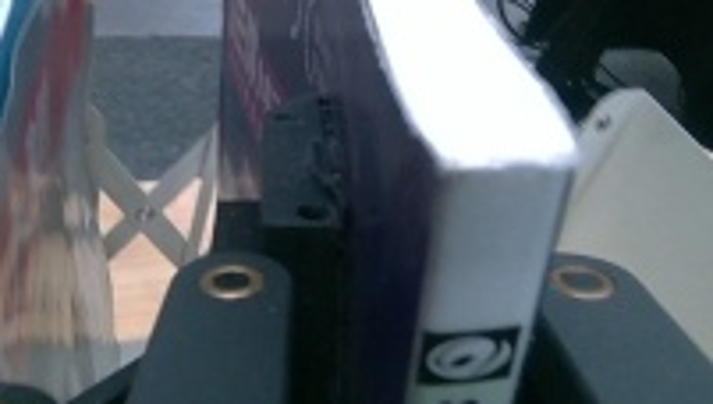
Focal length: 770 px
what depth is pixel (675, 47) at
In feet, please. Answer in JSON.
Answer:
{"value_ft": 5.5}
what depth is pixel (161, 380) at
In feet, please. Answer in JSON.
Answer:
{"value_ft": 0.2}
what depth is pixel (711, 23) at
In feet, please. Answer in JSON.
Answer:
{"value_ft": 5.3}
